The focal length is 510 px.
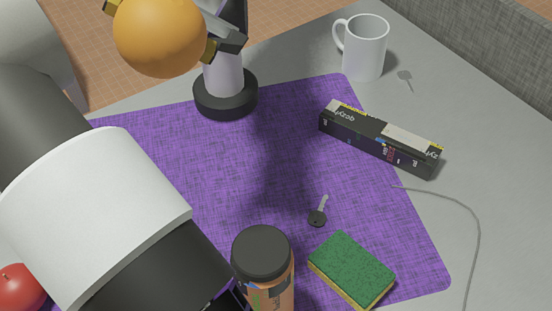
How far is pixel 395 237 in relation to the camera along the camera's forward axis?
67.9 cm

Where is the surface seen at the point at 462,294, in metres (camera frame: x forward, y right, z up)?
(0.625, 0.231, -0.172)

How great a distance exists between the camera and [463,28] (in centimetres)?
89.5

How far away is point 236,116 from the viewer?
2.688 ft

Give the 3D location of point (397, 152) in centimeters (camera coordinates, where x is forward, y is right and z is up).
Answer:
(73.4, 17.6, 0.4)

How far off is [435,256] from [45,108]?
1.828 ft

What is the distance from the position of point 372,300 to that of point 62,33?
6.946 ft

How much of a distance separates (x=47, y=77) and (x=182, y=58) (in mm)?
138

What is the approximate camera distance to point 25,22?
0.225 meters

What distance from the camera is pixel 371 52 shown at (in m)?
0.830

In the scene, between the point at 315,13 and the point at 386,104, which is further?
the point at 315,13

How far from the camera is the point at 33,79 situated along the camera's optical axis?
22.7 centimetres

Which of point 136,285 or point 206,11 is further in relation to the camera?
point 206,11

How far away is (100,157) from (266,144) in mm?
585

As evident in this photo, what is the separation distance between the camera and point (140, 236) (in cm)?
20.3

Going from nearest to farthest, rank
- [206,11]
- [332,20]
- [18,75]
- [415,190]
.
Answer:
[18,75], [206,11], [415,190], [332,20]

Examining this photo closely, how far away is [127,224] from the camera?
0.667ft
